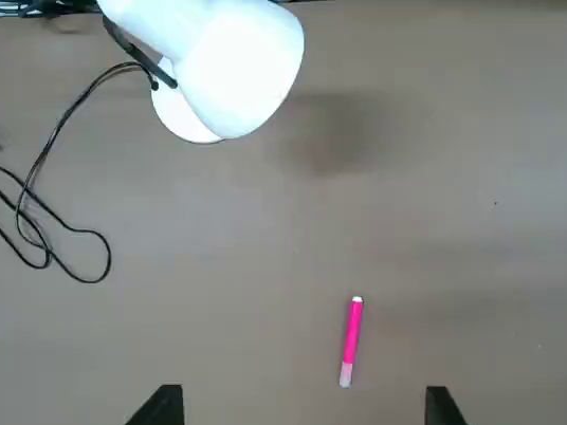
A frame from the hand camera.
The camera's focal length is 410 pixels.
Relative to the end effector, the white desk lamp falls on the left.
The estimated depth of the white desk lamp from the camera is 11.4 inches.
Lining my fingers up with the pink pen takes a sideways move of 1.3 inches right.
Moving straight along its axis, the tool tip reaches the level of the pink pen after 16.7 inches.
